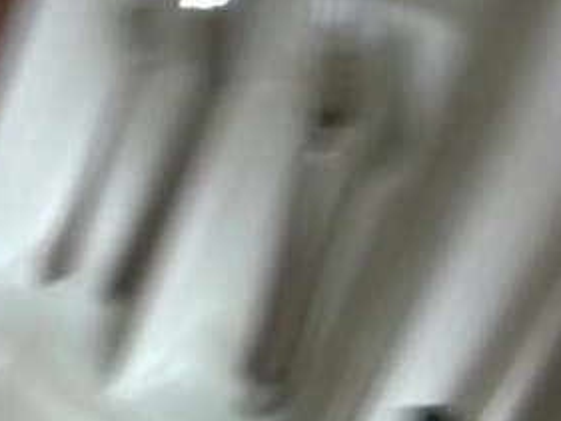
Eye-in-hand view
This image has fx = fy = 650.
**Distance of the surface at <152, 218> from the lens?
1. 174 millimetres 2. 337 millimetres**
2

**For this image, determine the depth of the surface at <524, 420>.
1. 440 millimetres 2. 295 millimetres**
2

**Estimate the distance from the camera to the surface at <80, 270>.
1. 648 millimetres 2. 348 millimetres**
2

**distance camera the surface at <96, 388>
1. 348 millimetres 2. 581 millimetres 3. 972 millimetres**
1

**In this picture, how far from the camera is the surface at <530, 292>?
1. 152 millimetres 2. 298 millimetres**
2

**What's the distance from my viewpoint to the surface at <236, 146>?
1. 753 millimetres 2. 181 millimetres 3. 468 millimetres 4. 291 millimetres**
4

**Give the depth of the surface at <332, 146> relative to the camera.
1. 576 millimetres 2. 173 millimetres 3. 1053 millimetres 4. 315 millimetres**
4

